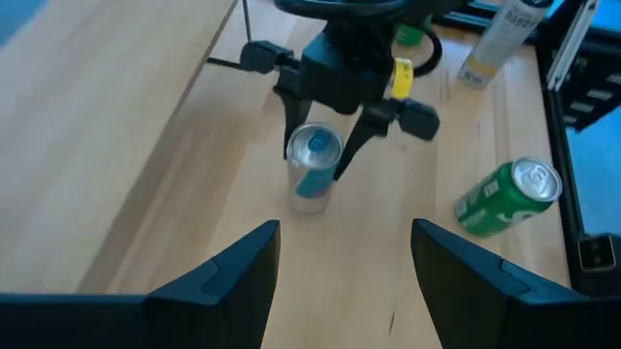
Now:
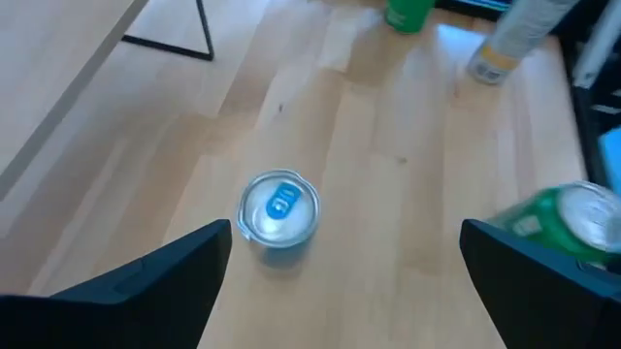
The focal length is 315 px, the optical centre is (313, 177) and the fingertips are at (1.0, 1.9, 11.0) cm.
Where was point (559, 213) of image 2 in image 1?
[511, 178]
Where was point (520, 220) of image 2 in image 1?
[488, 184]
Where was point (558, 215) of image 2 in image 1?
[511, 179]
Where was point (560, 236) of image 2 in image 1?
[512, 192]
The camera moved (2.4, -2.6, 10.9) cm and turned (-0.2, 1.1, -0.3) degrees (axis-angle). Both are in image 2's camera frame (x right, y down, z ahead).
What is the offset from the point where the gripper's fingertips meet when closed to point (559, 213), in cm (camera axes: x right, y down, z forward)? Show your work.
In image 1: (511, 178)
Lens distortion: small
Without the rotation = (511, 178) rotated by (0.2, -1.1, 0.3) degrees = (503, 178)
Shift in x = 503 - 559 = -56 px
Pixels from centre = 503 - 313 = 190 px
Depth = (focal length · move right - pixels from centre · move ahead) / shift = (315 · 2.4 - 190 · 10.9) / (-56) = (756 - 2071) / (-56) = -1315 / (-56) = 23.5 cm
Right of the camera ≈ 18.6 cm
Down from the camera ≈ 2.7 cm
Offset = (right, down, depth) - fingertips = (18.6, 2.7, 23.5) - (1.0, 1.9, 11.0) = (17.6, 0.8, 12.5) cm
Between the fingers? no
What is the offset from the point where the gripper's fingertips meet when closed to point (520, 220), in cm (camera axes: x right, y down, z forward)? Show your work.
In image 1: (488, 184)
Lens distortion: small
Without the rotation = (488, 184) rotated by (0.2, -1.1, 0.3) degrees = (480, 184)
Shift in x = 480 - 520 = -40 px
Pixels from centre = 480 - 313 = 167 px
Depth = (focal length · move right - pixels from centre · move ahead) / shift = (315 · 2.4 - 167 · 10.9) / (-40) = (756 - 1820.3) / (-40) = -1064.3 / (-40) = 26.6 cm
Right of the camera ≈ 17.7 cm
Down from the camera ≈ 3.7 cm
Offset = (right, down, depth) - fingertips = (17.7, 3.7, 26.6) - (1.0, 1.9, 11.0) = (16.7, 1.8, 15.6) cm
Between the fingers? no
